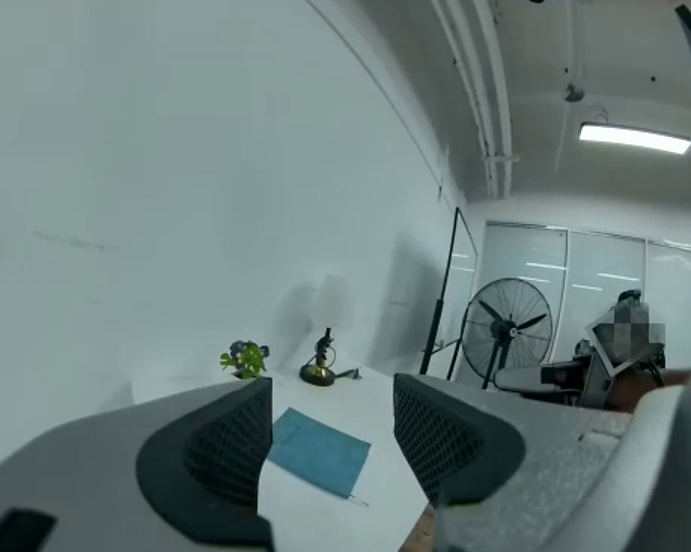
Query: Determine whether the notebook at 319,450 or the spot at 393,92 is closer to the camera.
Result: The notebook at 319,450
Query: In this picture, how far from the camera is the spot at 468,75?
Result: 123.9 centimeters
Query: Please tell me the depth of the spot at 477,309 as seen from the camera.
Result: 158.1 centimeters
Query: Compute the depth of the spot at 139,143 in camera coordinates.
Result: 35.4 centimeters
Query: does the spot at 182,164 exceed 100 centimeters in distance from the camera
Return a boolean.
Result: False
